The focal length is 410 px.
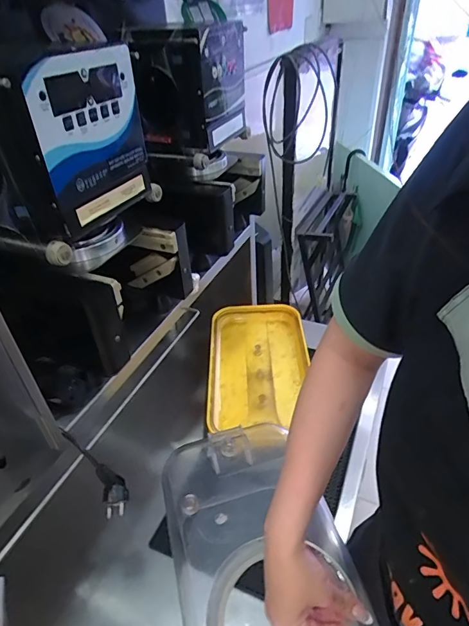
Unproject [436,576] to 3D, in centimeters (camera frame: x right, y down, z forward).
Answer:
(12.8, 16.7, 25.9)

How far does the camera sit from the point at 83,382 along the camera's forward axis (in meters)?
0.622

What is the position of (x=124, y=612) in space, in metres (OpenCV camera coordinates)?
(-0.180, 0.491, 0.669)

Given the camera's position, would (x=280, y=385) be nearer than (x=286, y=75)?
Yes

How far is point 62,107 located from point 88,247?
0.183 metres

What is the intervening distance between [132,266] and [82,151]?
0.803 feet

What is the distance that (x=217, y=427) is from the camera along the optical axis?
870 millimetres

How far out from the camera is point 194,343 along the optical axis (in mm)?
1134

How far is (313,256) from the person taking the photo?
165.2 centimetres

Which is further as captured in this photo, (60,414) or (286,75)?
(286,75)

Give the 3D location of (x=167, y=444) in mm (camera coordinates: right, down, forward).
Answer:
(-151, 296, 919)

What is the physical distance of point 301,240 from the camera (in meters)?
1.656

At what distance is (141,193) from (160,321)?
0.246m

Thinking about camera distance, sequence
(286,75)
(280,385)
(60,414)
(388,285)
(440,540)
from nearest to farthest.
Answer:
(440,540), (388,285), (60,414), (280,385), (286,75)

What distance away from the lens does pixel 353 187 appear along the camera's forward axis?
205.9 cm

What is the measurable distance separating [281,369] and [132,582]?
0.538m

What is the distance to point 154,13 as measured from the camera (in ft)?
2.610

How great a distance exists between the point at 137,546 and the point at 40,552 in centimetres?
21.4

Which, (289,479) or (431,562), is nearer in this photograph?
(431,562)

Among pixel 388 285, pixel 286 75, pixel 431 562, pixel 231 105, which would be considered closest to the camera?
pixel 431 562

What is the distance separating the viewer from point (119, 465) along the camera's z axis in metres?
0.860

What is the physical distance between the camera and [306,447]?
404 millimetres

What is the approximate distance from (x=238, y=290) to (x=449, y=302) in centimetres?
92.1
